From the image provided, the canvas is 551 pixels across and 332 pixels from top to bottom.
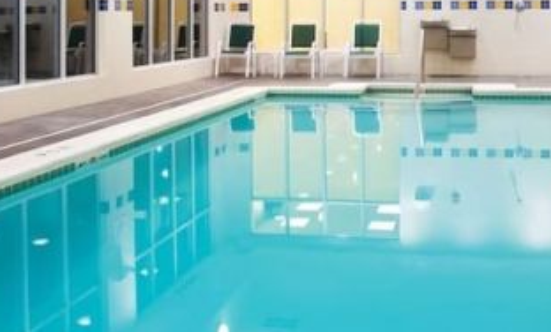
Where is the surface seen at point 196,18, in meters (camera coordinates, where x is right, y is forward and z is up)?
(-1.06, 11.18, 2.03)

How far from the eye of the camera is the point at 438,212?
13.4ft

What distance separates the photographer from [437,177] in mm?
4918

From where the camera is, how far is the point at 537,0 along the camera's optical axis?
10605 mm

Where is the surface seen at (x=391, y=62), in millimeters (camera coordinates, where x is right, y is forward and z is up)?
(1648, 11343, 1467)

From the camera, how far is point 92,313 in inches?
117

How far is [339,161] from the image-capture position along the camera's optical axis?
18.2 feet

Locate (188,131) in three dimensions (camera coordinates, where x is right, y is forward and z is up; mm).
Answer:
(-703, 6898, 299)

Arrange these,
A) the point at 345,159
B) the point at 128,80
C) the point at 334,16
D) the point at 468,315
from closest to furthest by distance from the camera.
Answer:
the point at 468,315 < the point at 345,159 < the point at 128,80 < the point at 334,16

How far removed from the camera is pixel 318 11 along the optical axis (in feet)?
38.2

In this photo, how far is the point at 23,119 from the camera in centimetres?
728

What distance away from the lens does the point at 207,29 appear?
11416mm

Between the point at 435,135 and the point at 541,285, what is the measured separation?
3.60 metres

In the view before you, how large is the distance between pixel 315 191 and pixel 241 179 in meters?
0.58

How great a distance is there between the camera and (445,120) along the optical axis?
7288 mm

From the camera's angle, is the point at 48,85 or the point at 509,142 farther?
the point at 48,85

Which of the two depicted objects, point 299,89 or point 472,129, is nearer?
point 472,129

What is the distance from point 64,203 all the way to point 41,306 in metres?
1.52

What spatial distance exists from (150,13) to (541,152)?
559cm

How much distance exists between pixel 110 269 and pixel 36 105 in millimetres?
4450

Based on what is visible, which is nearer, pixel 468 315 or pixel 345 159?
pixel 468 315

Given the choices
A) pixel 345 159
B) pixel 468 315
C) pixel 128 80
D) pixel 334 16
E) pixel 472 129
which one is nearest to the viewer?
pixel 468 315

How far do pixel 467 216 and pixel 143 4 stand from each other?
6533 mm
